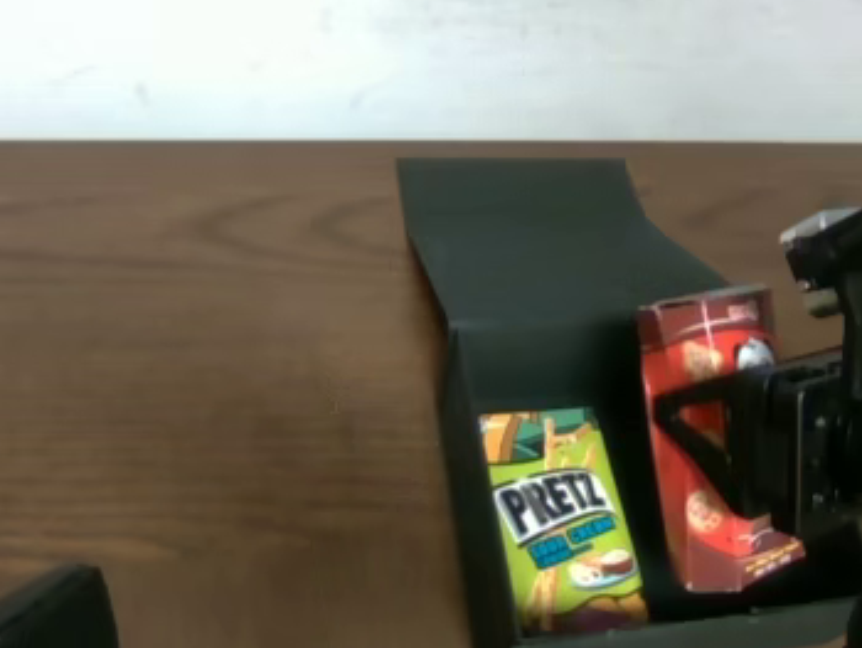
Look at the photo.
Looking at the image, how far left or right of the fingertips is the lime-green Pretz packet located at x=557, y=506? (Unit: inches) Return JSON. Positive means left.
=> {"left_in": -1.8}
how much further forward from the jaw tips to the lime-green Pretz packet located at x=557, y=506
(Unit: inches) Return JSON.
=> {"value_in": 11.2}
